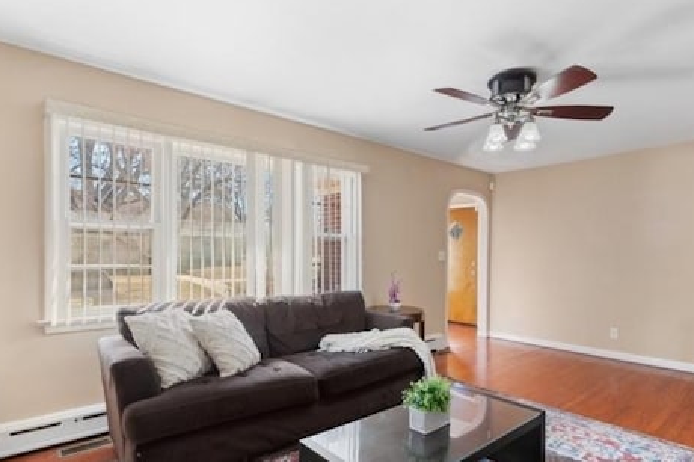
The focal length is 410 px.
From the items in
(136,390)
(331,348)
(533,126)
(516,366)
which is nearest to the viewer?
(136,390)

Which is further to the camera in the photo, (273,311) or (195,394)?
(273,311)

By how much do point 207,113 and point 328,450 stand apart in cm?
273

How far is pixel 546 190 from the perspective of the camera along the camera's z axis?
17.7ft

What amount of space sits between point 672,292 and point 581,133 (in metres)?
2.04

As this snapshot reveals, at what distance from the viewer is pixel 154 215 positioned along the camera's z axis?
3.17m

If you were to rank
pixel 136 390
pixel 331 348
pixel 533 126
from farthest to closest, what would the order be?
1. pixel 331 348
2. pixel 533 126
3. pixel 136 390

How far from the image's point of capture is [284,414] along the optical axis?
8.11ft

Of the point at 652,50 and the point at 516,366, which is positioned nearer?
the point at 652,50

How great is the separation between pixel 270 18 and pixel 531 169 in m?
4.45

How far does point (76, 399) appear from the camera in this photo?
2817mm

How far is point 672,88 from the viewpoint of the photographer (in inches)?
115

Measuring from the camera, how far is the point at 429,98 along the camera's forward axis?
10.9 feet

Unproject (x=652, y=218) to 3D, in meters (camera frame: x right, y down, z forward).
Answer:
(3.45, -0.14, 4.40)

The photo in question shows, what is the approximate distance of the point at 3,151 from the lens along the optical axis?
105 inches

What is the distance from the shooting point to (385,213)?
184 inches

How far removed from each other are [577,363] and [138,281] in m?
4.48

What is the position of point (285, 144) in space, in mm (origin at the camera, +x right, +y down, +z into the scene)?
(-543, -787, 3902)

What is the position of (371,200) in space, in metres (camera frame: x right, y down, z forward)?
(0.29, -0.33, 4.56)

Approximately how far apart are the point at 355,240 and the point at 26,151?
2.68m

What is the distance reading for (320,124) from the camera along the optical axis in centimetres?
411

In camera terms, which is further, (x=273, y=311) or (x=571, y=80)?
(x=273, y=311)

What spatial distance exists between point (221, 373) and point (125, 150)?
172cm
